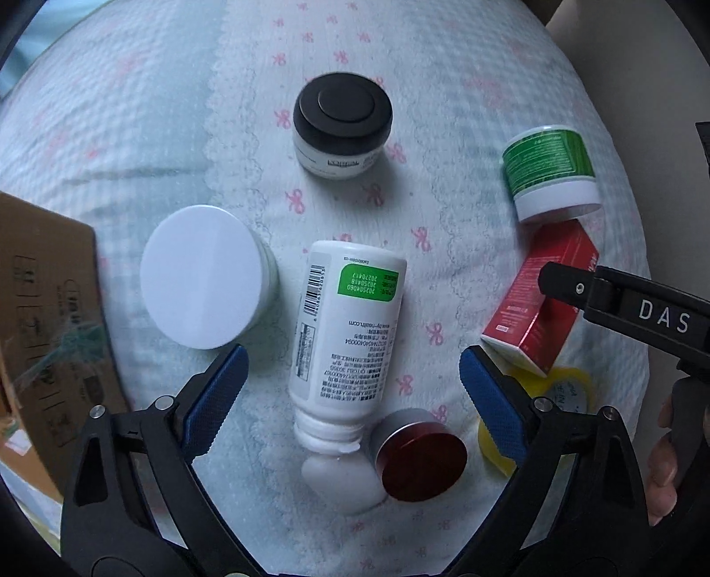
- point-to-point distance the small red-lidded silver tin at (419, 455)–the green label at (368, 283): 98 millimetres
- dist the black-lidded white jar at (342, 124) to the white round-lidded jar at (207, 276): 94 millimetres
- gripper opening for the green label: 13 millimetres
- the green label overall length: 24 millimetres
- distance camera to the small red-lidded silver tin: 120 millimetres
